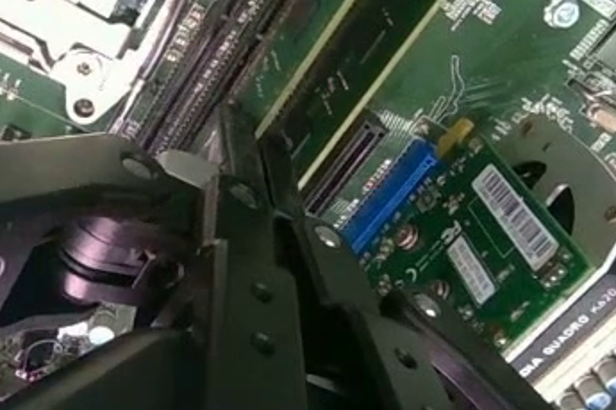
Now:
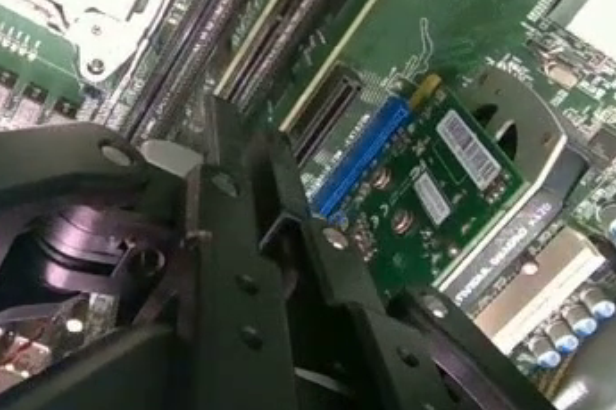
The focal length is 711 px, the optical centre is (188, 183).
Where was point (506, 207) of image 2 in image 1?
[566, 294]
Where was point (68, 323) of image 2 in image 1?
hidden
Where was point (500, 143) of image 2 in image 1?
[552, 210]
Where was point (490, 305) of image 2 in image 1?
hidden
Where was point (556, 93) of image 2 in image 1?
[598, 137]
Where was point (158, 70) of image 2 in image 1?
[155, 112]
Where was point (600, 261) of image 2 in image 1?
out of view
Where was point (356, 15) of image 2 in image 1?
[386, 60]
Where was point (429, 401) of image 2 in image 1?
on the gripper
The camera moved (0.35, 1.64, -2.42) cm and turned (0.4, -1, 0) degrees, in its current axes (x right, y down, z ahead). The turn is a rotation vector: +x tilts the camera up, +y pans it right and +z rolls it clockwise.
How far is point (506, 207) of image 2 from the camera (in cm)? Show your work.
Same point in image 1: (566, 294)
Lens distortion: small
Without the rotation = (566, 294) rotated by (-0.4, 1, 0) degrees = (583, 300)
Parallax in y = 300 − 207 = 93 px
Pixels from centre = 300 − 183 = 117 px
Depth = (focal length × move down − pixels from centre × move ahead) ÷ parallax = (711 × 1.64 − 117 × (-2.42)) ÷ 93 = (1166.04 − (-283.14)) ÷ 93 = 1449.18 ÷ 93 = 15.6 cm
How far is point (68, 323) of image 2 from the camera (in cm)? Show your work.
Same point in image 1: hidden, so can't triangulate
Depth ≈ 25.4 cm
